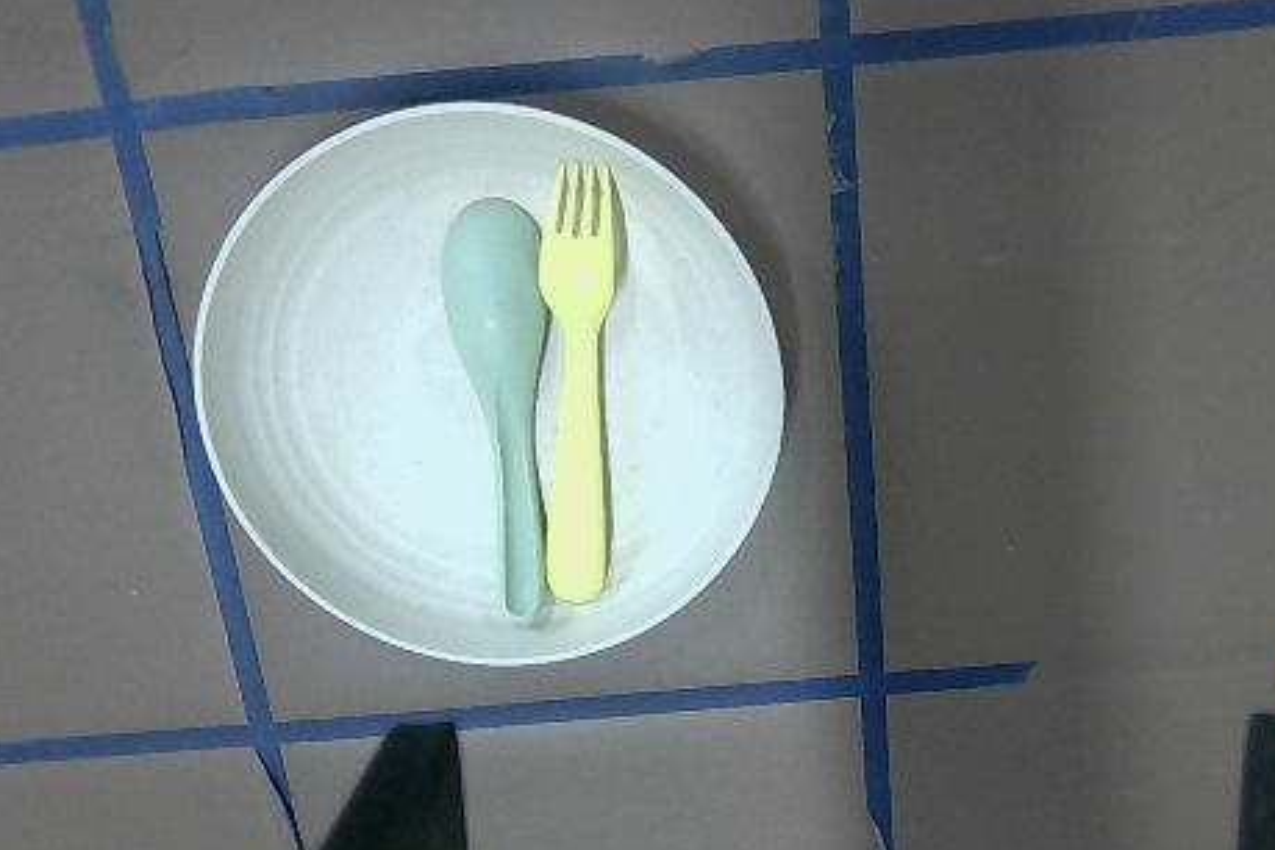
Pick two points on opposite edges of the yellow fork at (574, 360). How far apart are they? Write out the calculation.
Actual size ≈ 15.4 cm
Edge pixels: (567, 601), (581, 165)
Apparent size = √((581 - 567)² + (601 - 165)²) = 436 px
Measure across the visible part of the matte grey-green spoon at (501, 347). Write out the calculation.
Actual size ≈ 14.7 cm
Edge pixels: (483, 201), (535, 612)
Apparent size = √((535 - 483)² + (612 - 201)²) = 414 px
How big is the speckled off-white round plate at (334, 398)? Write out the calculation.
Actual size ≈ 19.7 cm
Edge pixels: (195, 383), (781, 383)
Apparent size = 781 - 195 = 586 px
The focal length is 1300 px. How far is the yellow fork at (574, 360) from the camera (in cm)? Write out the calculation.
Distance from the camera = focal length · actual size / apparent size = 1300 · 15.4 / 436 = 45.9 cm
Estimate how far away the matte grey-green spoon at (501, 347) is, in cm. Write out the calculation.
Distance from the camera = focal length · actual size / apparent size = 1300 · 14.7 / 414 = 46.2 cm
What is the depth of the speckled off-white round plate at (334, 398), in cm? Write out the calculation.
Distance from the camera = focal length · actual size / apparent size = 1300 · 19.7 / 586 = 43.7 cm
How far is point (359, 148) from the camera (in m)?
0.424
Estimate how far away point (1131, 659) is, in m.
0.499
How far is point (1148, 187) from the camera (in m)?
0.442
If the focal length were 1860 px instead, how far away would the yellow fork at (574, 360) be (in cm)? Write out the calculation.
Distance from the camera = focal length · actual size / apparent size = 1860 · 15.4 / 436 = 65.7 cm
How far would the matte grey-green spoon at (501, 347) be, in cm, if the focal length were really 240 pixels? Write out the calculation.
Distance from the camera = focal length · actual size / apparent size = 240 · 14.7 / 414 = 8.5 cm
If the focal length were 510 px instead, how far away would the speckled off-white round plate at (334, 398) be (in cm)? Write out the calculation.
Distance from the camera = focal length · actual size / apparent size = 510 · 19.7 / 586 = 17.1 cm
